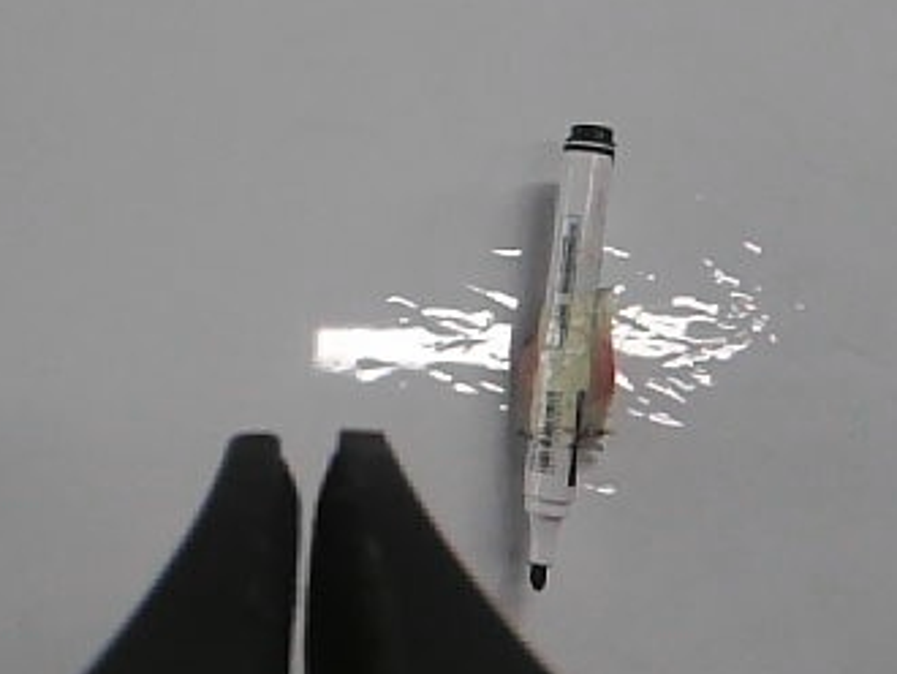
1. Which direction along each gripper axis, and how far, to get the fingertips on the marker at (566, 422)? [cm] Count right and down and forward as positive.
(8.0, 13.9, 23.9)
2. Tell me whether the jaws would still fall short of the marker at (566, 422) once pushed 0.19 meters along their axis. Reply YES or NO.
YES.
